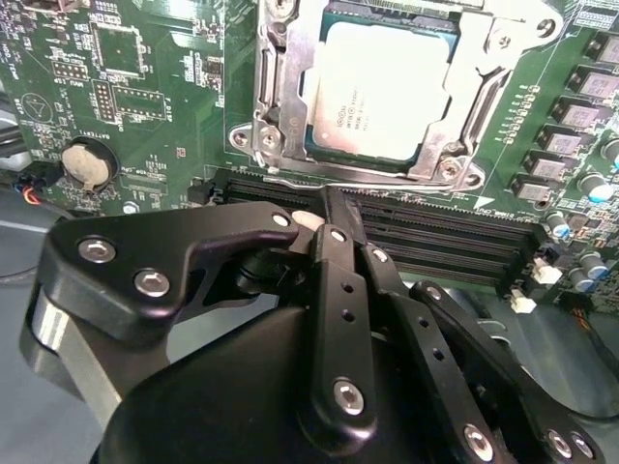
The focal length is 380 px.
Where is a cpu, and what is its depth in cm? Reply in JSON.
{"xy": [387, 92], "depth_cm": 12.9}
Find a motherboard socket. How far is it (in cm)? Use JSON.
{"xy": [280, 106], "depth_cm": 13.8}
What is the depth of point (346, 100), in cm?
13.2
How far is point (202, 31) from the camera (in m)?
0.13
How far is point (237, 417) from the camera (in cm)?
5.9
